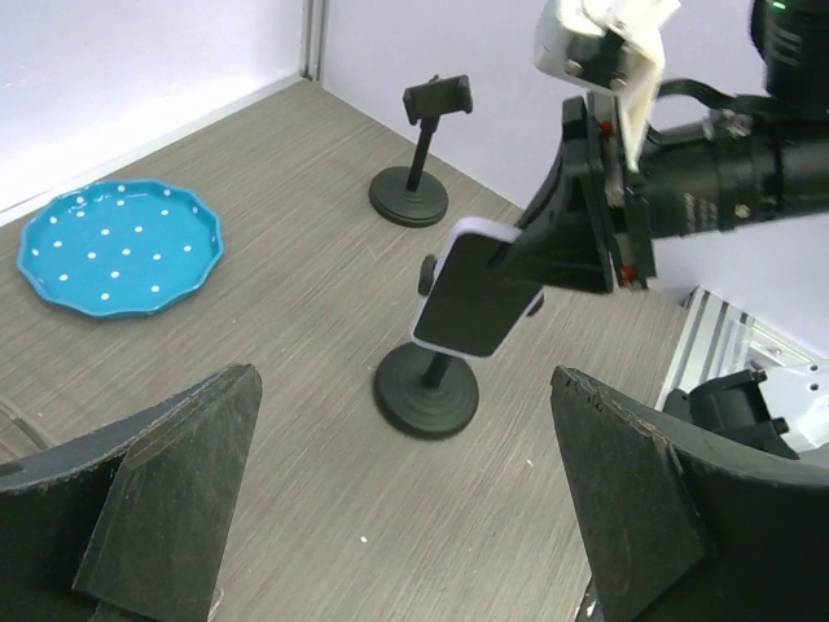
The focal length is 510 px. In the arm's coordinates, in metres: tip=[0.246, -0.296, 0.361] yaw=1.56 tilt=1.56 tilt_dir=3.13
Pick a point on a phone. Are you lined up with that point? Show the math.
Phone: at (473, 307)
Going straight down, the gripper lands at: (322, 597)
Offset right in the picture ≈ 0.079 m
Offset up in the picture ≈ 0.161 m
Picture right, in the arm's axes = (cos(yaw), sin(yaw)) = (cos(1.56), sin(1.56)) = (0.011, 1.000)
Picture up, in the arm's axes = (-sin(yaw), cos(yaw)) = (-1.000, 0.011)
Move = offset right · picture right + offset up · picture up = 0.079 · (0.011, 1.000) + 0.161 · (-1.000, 0.011) = (-0.160, 0.081) m
Goal = tip + move = (0.246, -0.296) + (-0.160, 0.081) = (0.086, -0.215) m
Length of the move = √((-0.160)² + 0.081²) = 0.179 m
Lined up (within 0.02 m)? 0.179 ≥ 0.02, so no
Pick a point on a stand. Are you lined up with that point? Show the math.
Stand: at (424, 388)
Going straight down, the gripper lands at: (322, 597)
Offset right in the picture ≈ 0.081 m
Offset up in the picture ≈ 0.192 m
Picture right, in the arm's axes = (cos(yaw), sin(yaw)) = (cos(1.56), sin(1.56)) = (0.011, 1.000)
Picture up, in the arm's axes = (-sin(yaw), cos(yaw)) = (-1.000, 0.011)
Move = offset right · picture right + offset up · picture up = 0.081 · (0.011, 1.000) + 0.192 · (-1.000, 0.011) = (-0.191, 0.083) m
Goal = tip + move = (0.246, -0.296) + (-0.191, 0.083) = (0.055, -0.213) m
Length of the move = √((-0.191)² + 0.083²) = 0.208 m
Lined up (within 0.02 m)? 0.208 ≥ 0.02, so no
